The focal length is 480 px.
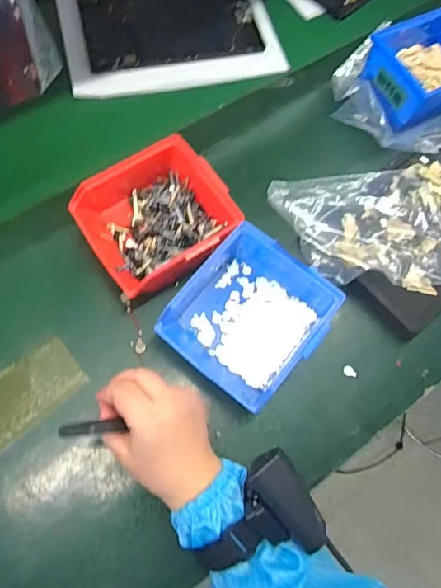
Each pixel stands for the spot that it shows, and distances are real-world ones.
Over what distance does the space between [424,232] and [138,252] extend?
1.004 feet

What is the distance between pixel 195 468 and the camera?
1.232 ft

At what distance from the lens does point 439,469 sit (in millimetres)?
1078

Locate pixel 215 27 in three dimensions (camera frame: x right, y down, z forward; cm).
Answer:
(-0.7, -36.1, 62.9)

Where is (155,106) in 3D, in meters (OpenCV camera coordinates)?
(-0.080, -0.230, 0.569)

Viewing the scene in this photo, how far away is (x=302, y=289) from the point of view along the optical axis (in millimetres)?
490

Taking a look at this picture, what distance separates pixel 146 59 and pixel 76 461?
1.598ft

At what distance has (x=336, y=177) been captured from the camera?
0.547m

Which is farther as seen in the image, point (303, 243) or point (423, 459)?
point (423, 459)

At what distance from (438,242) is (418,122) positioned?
0.522 feet

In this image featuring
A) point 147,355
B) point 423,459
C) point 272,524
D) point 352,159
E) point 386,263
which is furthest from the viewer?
point 423,459

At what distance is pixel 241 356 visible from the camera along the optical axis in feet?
1.551

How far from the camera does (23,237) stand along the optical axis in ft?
1.588

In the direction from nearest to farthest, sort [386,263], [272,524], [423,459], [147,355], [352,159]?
[272,524]
[147,355]
[386,263]
[352,159]
[423,459]

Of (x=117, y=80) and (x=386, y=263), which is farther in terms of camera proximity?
(x=117, y=80)

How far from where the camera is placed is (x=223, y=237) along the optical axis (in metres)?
0.450

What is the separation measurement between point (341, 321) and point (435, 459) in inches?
29.81

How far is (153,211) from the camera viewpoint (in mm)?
508

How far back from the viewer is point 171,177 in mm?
503

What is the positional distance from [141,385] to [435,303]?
1.058ft

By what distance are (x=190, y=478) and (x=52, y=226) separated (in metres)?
0.291

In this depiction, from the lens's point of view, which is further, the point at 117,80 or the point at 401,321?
the point at 117,80

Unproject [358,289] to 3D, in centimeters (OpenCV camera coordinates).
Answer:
(14.0, -0.5, 49.7)
